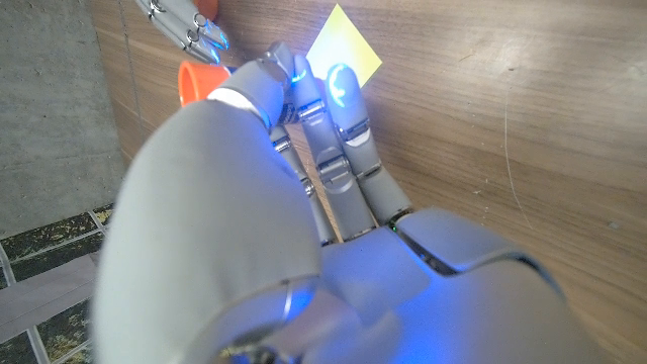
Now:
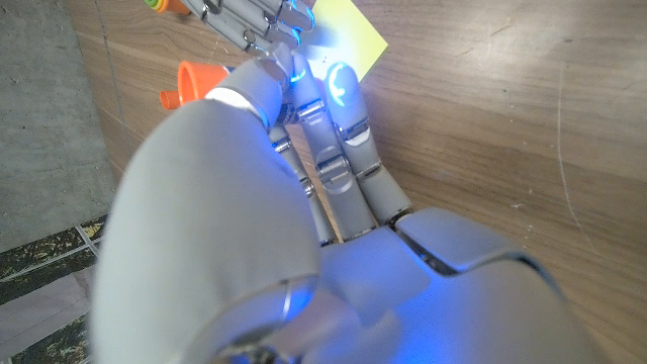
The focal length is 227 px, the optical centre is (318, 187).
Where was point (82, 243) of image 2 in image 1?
[95, 227]
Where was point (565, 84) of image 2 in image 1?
[510, 100]
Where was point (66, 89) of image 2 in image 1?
[84, 81]
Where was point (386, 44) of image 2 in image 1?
[381, 62]
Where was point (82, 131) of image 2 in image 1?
[97, 122]
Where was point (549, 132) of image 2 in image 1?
[499, 136]
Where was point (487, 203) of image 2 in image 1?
[456, 190]
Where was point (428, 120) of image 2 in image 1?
[412, 123]
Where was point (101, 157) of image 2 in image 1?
[114, 146]
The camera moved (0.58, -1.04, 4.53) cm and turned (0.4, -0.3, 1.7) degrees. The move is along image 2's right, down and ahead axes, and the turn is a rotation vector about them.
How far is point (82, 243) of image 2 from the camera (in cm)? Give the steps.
In image 1: (95, 227)
Lens distortion: small
With the camera's turn undone = (95, 227) rotated by (-0.4, 0.3, -1.7) degrees = (98, 235)
Parallax in x = 98 − 82 = 16 px
Pixels from centre = 98 − 318 = -220 px
Depth = (focal length × move right − pixels from centre × move ahead) ÷ parallax = (227 × 0.58 − (-220) × 4.53) ÷ 16 = (131.66 − (-996.6)) ÷ 16 = 1128.26 ÷ 16 = 70.5 cm
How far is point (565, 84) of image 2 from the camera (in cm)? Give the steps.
In image 1: (510, 100)
Lens distortion: small, but non-square pixels can throw off triangulation
Depth ≈ 13.0 cm
